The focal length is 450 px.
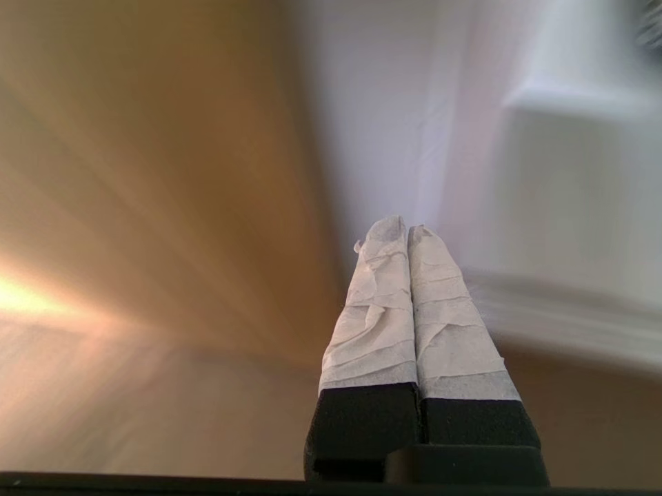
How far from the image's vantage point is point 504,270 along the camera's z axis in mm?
806

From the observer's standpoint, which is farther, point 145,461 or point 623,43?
point 145,461

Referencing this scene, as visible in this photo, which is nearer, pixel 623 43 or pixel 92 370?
pixel 623 43

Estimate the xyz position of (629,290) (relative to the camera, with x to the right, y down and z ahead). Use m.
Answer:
(0.535, 0.076, 0.767)

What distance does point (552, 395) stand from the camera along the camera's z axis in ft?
2.542

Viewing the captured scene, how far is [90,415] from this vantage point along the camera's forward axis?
84.4 centimetres

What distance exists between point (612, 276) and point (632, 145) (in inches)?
12.21

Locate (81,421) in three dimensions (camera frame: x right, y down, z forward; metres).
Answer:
(-0.457, 0.319, 0.841)

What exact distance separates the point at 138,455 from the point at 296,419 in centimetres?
28.5

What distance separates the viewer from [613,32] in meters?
0.416

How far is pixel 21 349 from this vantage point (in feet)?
3.009

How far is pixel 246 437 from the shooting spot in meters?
0.798

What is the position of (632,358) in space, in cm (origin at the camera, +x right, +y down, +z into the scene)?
(51.3, 18.8, 72.5)

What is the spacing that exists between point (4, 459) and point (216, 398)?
0.385 metres

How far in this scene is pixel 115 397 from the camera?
0.854 m

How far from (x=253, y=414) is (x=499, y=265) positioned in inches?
20.69

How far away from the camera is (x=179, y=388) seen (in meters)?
0.849

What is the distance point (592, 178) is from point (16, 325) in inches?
47.28

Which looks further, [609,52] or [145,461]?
[145,461]

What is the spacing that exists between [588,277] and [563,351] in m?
0.144

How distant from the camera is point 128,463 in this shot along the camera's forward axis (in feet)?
2.610
